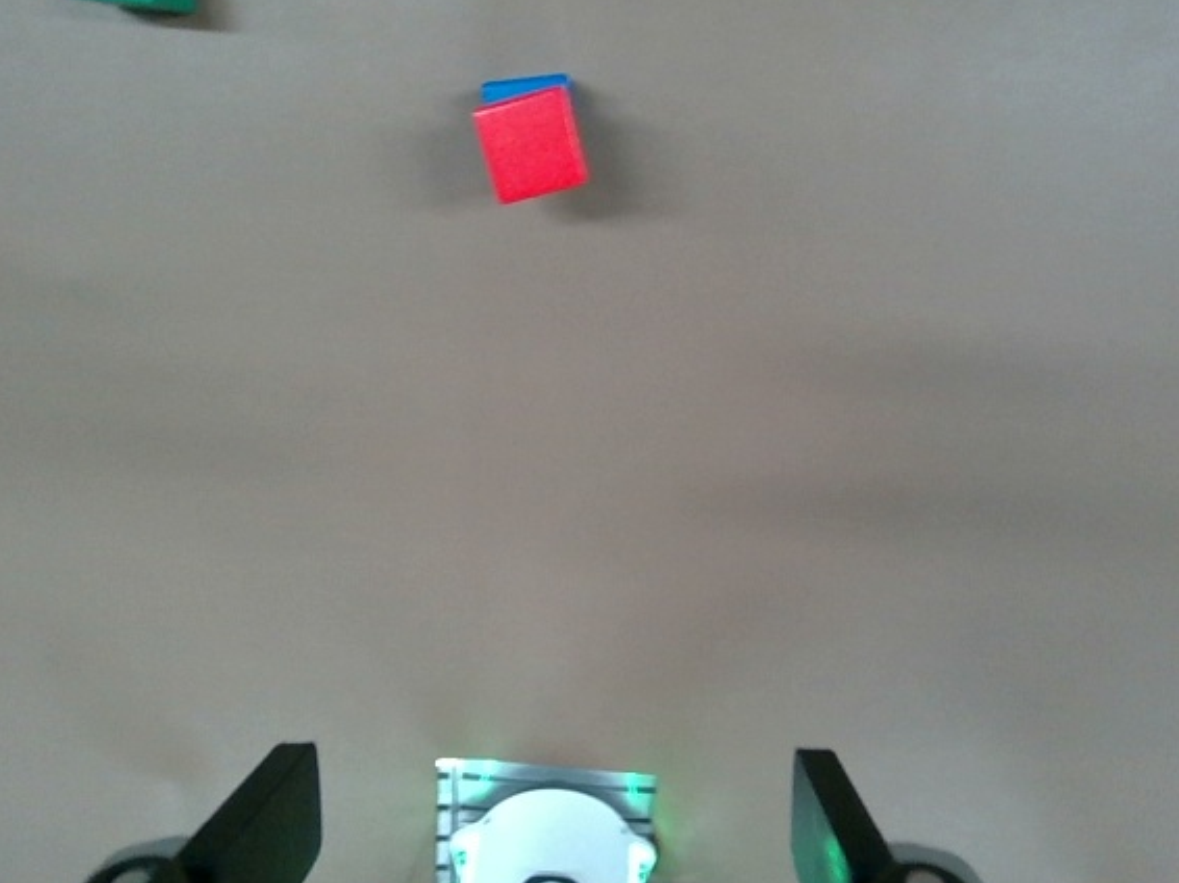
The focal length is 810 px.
<question>Is the red block seen at (525, 134) more than 3 centimetres wide, edge to edge? Answer yes or no.</question>
<answer>yes</answer>
<question>depth of the blue block seen at (498, 88)
(in centimeters)</question>
<answer>Close to 45.5 centimetres.</answer>
<question>How much distance separates the camera from the red block seen at (525, 134) (centimeters)?</question>
<answer>I'd estimate 42.2 centimetres.</answer>
